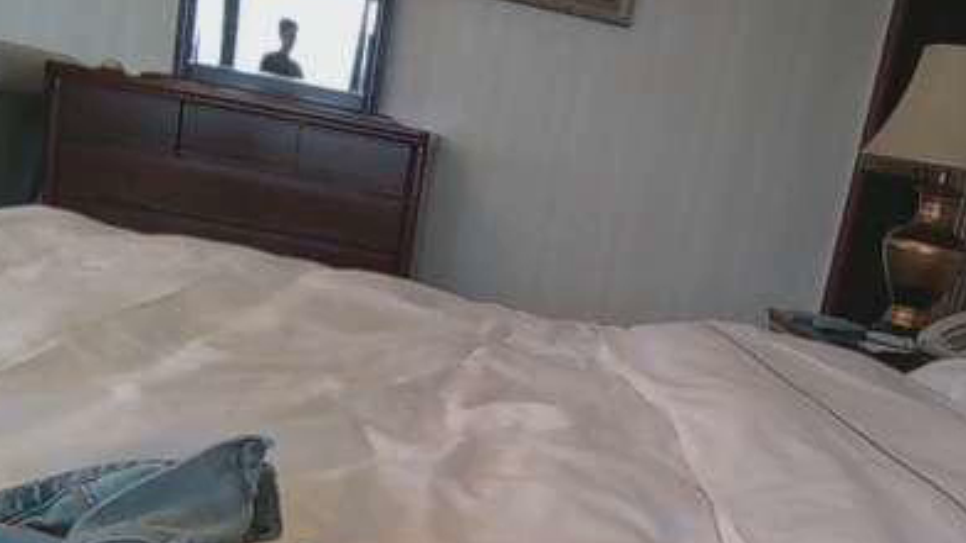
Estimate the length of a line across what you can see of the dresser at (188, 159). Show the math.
Real size ~ 114.9 cm
Edges: (48, 134), (420, 202)
Apparent size = sqrt((420 - 48)**2 + (202 - 134)**2) = 378 px
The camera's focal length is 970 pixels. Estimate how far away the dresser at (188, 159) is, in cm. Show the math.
Depth = focal length * real size / apparent size = 970 * 114.9 / 378 = 294.8 cm
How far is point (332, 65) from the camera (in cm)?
341.8
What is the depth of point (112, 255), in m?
1.37
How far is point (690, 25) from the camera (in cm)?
354.3
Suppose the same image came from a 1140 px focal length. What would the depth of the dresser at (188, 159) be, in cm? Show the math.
Depth = focal length * real size / apparent size = 1140 * 114.9 / 378 = 346.5 cm
